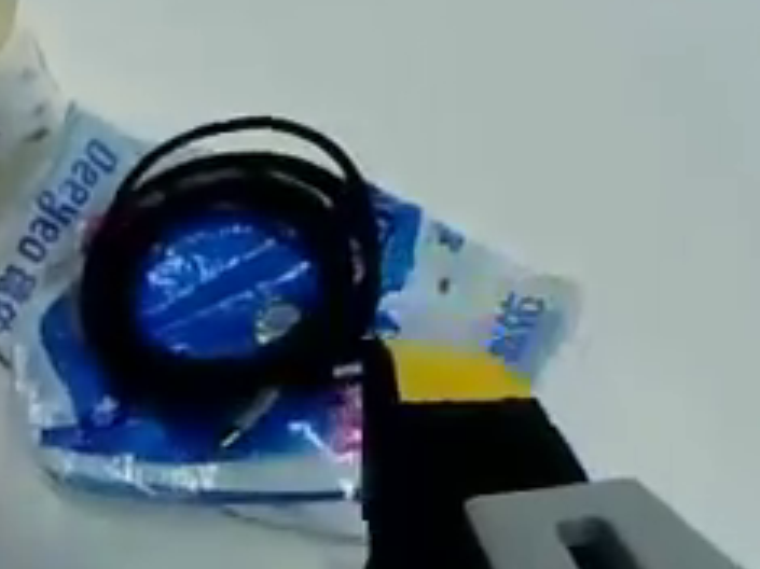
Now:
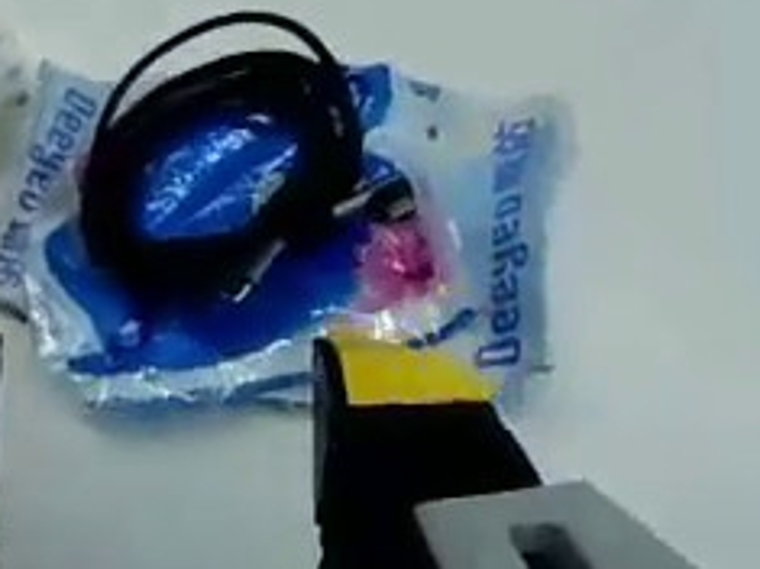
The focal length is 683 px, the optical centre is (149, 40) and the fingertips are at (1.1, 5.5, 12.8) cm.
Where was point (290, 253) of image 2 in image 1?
[283, 401]
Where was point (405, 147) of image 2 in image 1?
[416, 293]
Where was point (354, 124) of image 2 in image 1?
[373, 271]
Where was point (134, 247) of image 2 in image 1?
[131, 341]
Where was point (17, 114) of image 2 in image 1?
[35, 151]
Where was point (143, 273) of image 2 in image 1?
[133, 368]
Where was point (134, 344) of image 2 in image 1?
[106, 423]
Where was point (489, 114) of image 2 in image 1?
[503, 281]
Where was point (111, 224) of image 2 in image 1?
[110, 302]
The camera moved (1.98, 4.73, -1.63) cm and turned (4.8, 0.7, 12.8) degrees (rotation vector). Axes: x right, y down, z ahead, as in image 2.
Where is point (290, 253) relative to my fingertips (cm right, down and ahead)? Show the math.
In image 1: (283, 401)
Lens distortion: too large to triangulate
Depth by eye ≈ 18.5 cm
Right of the camera ≈ 4.0 cm
Down from the camera ≈ 6.1 cm
Offset = (right, down, depth) - fingertips = (4.0, 6.1, 18.5) - (1.1, 5.5, 12.8) = (2.9, 0.6, 5.7) cm
Would the fingertips close on that exact spot? no
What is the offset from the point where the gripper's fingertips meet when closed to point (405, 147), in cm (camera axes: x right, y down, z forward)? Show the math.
In image 1: (416, 293)
Lens distortion: too large to triangulate
Depth by eye ≈ 22.8 cm
Right of the camera ≈ 9.1 cm
Down from the camera ≈ 3.8 cm
Offset = (right, down, depth) - fingertips = (9.1, 3.8, 22.8) - (1.1, 5.5, 12.8) = (8.0, -1.7, 10.0) cm
Would the fingertips close on that exact spot? no
